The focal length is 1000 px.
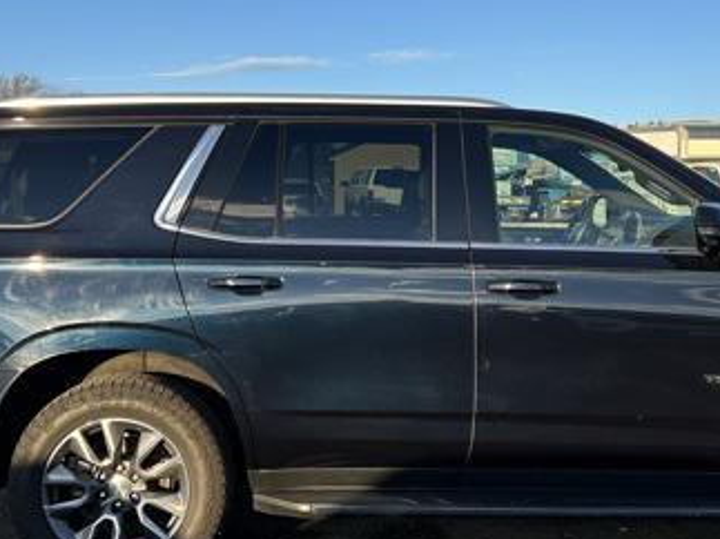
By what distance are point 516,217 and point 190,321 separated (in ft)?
4.50

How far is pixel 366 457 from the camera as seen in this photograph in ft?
13.3

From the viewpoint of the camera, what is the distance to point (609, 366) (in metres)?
3.92

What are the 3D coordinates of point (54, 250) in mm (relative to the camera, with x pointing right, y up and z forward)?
(-1212, 79, 4108)

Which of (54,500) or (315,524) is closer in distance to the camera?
(54,500)

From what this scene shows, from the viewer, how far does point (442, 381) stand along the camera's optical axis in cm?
398

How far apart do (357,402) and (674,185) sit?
1583mm

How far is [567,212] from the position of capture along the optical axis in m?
4.11

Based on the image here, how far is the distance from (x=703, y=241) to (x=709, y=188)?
28cm

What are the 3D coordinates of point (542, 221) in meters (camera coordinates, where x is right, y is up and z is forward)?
(0.76, 0.20, 4.09)

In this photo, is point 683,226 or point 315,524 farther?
point 315,524

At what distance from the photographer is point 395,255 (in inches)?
158

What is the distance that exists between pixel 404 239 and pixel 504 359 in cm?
63

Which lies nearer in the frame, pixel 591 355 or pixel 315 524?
pixel 591 355

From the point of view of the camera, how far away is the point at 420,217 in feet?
13.4

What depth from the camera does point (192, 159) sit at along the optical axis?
165 inches

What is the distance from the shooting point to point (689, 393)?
12.9 ft

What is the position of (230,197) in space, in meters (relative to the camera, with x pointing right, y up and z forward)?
(-0.52, 0.30, 4.14)

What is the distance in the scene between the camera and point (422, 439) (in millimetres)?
4021

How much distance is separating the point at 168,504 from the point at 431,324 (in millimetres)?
1280

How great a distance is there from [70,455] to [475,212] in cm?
189
